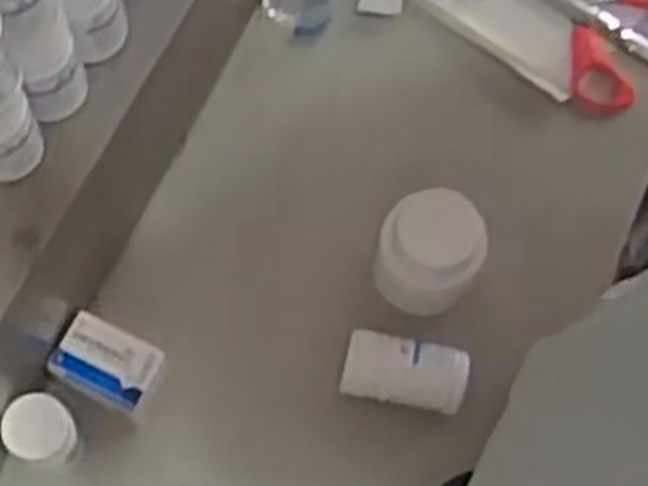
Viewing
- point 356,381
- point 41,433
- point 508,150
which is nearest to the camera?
point 41,433

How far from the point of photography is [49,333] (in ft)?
1.881

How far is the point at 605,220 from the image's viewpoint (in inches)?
25.21

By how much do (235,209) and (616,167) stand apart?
21.0 centimetres

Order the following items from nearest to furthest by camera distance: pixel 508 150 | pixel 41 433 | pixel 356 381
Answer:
pixel 41 433, pixel 356 381, pixel 508 150

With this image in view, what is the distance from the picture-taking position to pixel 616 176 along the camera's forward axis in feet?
2.135

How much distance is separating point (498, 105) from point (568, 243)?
0.290 ft

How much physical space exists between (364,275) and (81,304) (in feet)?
0.489

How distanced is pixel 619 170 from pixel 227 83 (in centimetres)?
22.3

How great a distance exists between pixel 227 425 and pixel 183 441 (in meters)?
0.024

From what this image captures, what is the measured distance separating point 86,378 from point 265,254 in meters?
0.116

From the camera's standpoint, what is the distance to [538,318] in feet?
2.013

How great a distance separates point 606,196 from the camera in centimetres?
64.6

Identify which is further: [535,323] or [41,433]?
[535,323]

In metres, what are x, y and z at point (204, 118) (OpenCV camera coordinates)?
(-0.068, -0.070, 0.654)

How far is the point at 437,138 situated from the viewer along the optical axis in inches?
25.70

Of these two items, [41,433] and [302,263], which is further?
[302,263]

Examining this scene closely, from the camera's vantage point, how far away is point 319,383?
1.945 ft

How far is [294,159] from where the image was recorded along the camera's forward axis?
644 mm

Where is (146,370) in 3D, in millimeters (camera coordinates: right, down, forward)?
(-89, 64, 574)

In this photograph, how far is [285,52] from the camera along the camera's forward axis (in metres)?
0.673

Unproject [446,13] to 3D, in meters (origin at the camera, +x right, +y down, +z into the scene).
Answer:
(0.070, -0.131, 0.682)

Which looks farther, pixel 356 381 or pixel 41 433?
pixel 356 381
